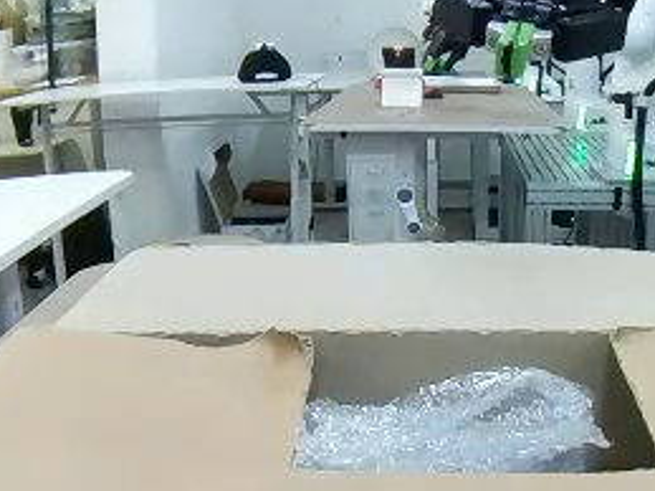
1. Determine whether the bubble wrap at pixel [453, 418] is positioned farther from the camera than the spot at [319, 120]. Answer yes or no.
No
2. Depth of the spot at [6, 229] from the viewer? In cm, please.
I'd estimate 110.4 cm.
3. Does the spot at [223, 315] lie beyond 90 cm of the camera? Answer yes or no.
No
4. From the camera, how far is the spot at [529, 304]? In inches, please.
About 14.8 in from the camera.
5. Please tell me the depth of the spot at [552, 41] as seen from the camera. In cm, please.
Roughly 53.8 cm.
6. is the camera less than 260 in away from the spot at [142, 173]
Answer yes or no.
Yes
